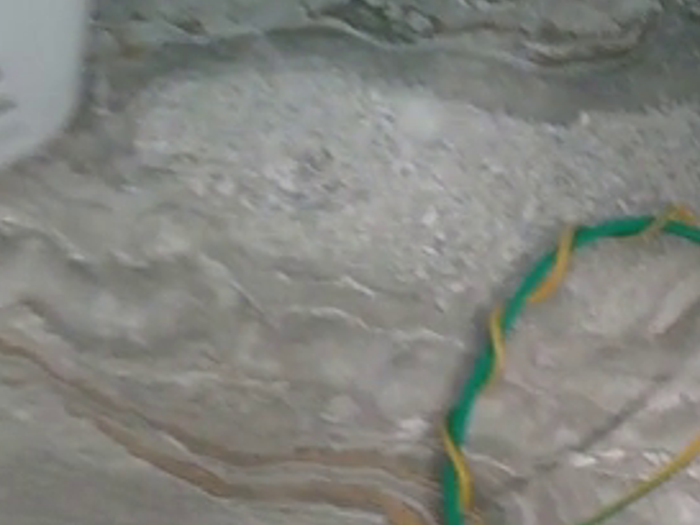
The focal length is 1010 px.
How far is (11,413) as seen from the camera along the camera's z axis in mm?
210

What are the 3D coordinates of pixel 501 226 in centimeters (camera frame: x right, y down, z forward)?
(3.4, -0.8, 22.6)

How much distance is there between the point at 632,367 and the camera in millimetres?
210

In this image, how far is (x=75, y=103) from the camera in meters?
0.225

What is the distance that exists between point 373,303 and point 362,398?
0.021 metres

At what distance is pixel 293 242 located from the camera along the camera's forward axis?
0.226 meters

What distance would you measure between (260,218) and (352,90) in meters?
0.040

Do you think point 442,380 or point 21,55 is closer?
point 21,55

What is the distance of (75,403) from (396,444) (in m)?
0.064

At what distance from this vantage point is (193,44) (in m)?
0.249

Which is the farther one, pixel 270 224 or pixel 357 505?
pixel 270 224

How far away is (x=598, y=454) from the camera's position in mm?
202

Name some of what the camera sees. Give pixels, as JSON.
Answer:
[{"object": "yellowish cable", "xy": [465, 490]}]

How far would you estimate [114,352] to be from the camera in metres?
0.215

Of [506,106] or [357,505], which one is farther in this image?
[506,106]

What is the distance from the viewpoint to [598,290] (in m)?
0.219

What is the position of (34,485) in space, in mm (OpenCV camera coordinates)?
(-59, 42, 204)

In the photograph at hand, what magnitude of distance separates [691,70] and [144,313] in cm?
14.3
